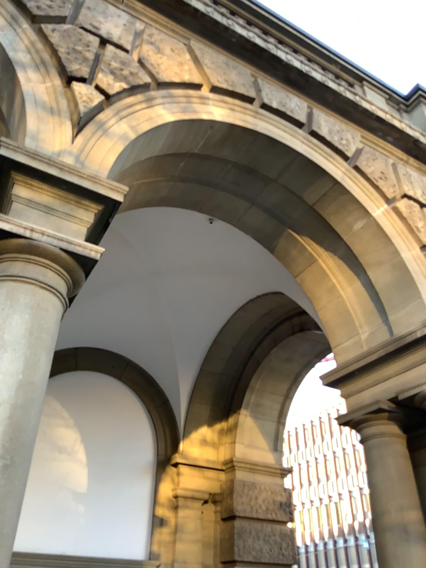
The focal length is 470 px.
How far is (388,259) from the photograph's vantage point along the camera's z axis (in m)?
3.83

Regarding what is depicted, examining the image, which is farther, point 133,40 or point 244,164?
point 244,164

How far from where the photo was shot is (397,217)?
3941mm

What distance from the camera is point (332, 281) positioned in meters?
4.32

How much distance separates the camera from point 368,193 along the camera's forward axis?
13.0ft

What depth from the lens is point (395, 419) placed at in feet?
11.9

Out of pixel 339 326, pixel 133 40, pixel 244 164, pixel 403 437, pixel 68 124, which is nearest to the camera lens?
pixel 68 124

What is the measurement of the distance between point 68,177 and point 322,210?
97.6 inches

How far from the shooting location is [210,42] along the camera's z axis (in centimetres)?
385

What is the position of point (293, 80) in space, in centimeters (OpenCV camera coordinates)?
(70, -173, 410)

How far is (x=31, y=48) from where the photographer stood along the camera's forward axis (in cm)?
279

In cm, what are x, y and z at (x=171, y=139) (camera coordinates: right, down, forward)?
(-29, -99, 336)

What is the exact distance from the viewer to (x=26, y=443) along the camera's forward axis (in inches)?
66.9

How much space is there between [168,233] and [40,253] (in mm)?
2760

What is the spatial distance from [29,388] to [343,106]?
3.74 metres

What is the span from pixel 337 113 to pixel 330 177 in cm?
79

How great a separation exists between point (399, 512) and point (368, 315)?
5.02 ft

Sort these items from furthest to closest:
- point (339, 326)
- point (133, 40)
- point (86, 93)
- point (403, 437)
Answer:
point (339, 326) → point (403, 437) → point (133, 40) → point (86, 93)

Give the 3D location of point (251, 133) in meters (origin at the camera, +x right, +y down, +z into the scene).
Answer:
(0.30, -1.13, 3.67)

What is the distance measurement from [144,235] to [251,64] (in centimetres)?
193

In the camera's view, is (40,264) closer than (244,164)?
Yes

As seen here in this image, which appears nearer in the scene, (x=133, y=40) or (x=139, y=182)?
(x=133, y=40)

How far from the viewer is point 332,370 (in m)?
4.20
